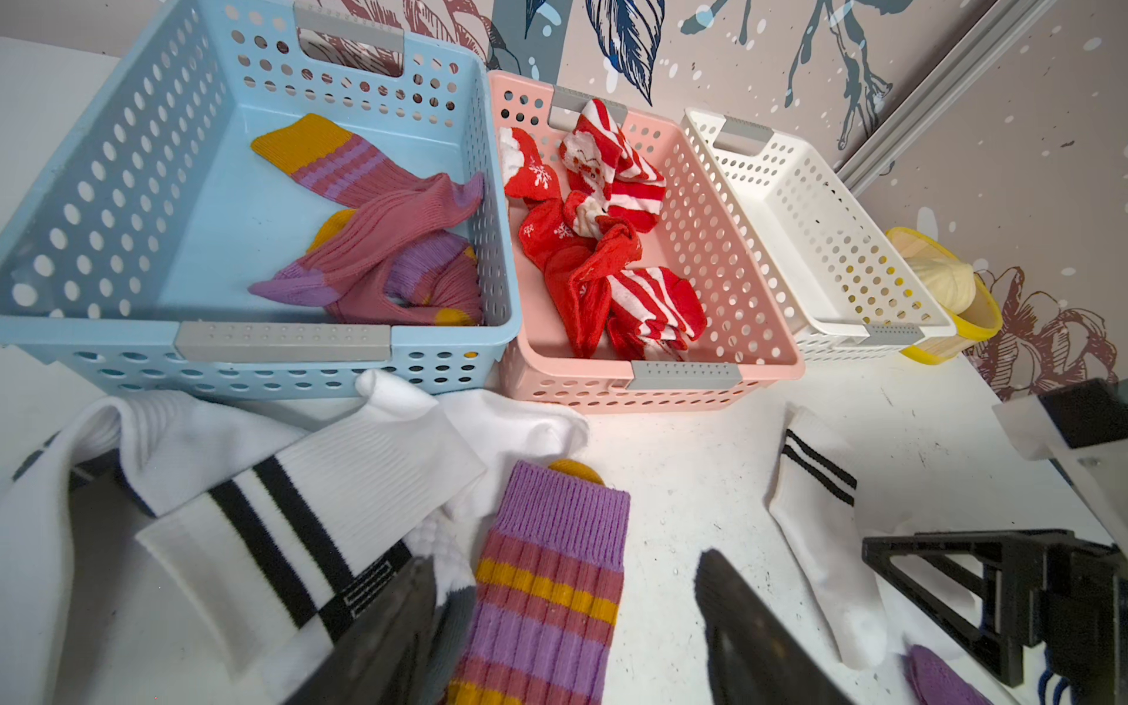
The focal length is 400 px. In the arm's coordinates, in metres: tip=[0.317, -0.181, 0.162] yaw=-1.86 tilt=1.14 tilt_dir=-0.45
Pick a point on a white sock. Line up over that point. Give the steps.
White sock: at (812, 500)
Going straight down, the gripper lands at: (476, 613)
Offset right in the image ≈ 0.269 m
Offset up in the image ≈ 0.079 m
Image right, in the arm's axes = (cos(yaw), sin(yaw)) = (cos(-1.86), sin(-1.86)) = (-0.285, -0.958)
Image up, in the arm's axes = (-sin(yaw), cos(yaw)) = (0.958, -0.285)
Move = offset right * image right + offset up * image up = 0.269 * (-0.285, -0.958) + 0.079 * (0.958, -0.285) = (-0.001, -0.280) m
New position = tip + move = (0.317, -0.181) + (-0.001, -0.280) = (0.316, -0.461) m
Length of the move = sqrt((-0.001)^2 + (-0.280)^2) = 0.280 m
Lined up before the move (within 0.02 m)? 0.280 >= 0.02, so no
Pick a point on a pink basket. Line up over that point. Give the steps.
Pink basket: at (652, 385)
Going straight down, the gripper lands at: (476, 613)
Offset right in the image ≈ 0.083 m
Offset up in the image ≈ 0.105 m
Image right, in the arm's axes = (cos(yaw), sin(yaw)) = (cos(-1.86), sin(-1.86)) = (-0.285, -0.958)
Image up, in the arm's axes = (-sin(yaw), cos(yaw)) = (0.958, -0.285)
Move = offset right * image right + offset up * image up = 0.083 * (-0.285, -0.958) + 0.105 * (0.958, -0.285) = (0.077, -0.109) m
New position = tip + move = (0.317, -0.181) + (0.077, -0.109) = (0.394, -0.290) m
Length of the move = sqrt(0.077^2 + (-0.109)^2) = 0.133 m
Lined up before the move (within 0.02 m)? 0.133 >= 0.02, so no
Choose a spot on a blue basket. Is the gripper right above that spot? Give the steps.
Blue basket: at (158, 216)
Going straight down, the gripper lands at: (476, 613)
Offset right in the image ≈ -0.218 m
Offset up in the image ≈ 0.188 m
Image right, in the arm's axes = (cos(yaw), sin(yaw)) = (cos(-1.86), sin(-1.86)) = (-0.285, -0.958)
Image up, in the arm's axes = (-sin(yaw), cos(yaw)) = (0.958, -0.285)
Move = offset right * image right + offset up * image up = -0.218 * (-0.285, -0.958) + 0.188 * (0.958, -0.285) = (0.242, 0.155) m
New position = tip + move = (0.317, -0.181) + (0.242, 0.155) = (0.559, -0.026) m
Length of the move = sqrt(0.242^2 + 0.155^2) = 0.287 m
Lined up (within 0.02 m)? 0.287 >= 0.02, so no
